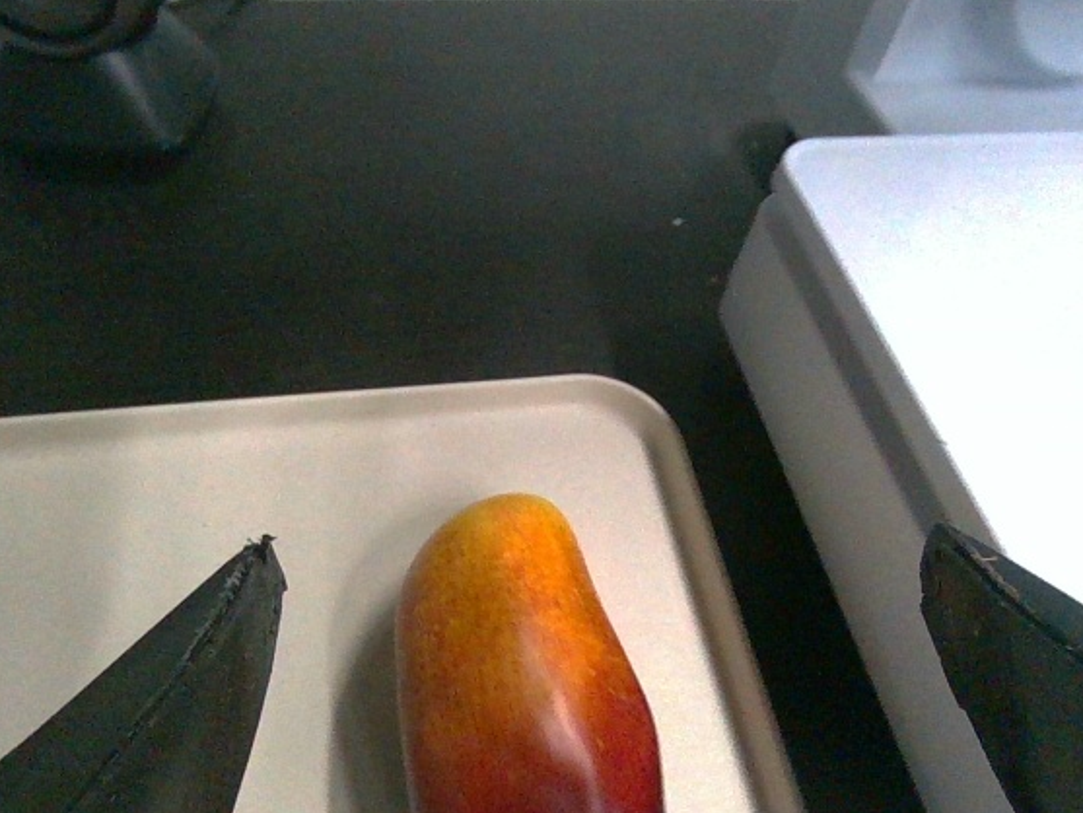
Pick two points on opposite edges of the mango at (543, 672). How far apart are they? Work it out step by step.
True size ≈ 5.4 cm
Endpoints: (400, 680), (631, 668)
Apparent size = sqrt((631 - 400)^2 + (680 - 668)^2) = 231 px
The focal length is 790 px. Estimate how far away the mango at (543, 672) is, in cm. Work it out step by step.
Depth = focal length * true size / apparent size = 790 * 5.4 / 231 = 18.5 cm
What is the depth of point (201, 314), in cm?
30.9
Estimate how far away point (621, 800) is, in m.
0.16
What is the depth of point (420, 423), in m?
0.28
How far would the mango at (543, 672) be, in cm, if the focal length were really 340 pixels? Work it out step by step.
Depth = focal length * true size / apparent size = 340 * 5.4 / 231 = 7.9 cm
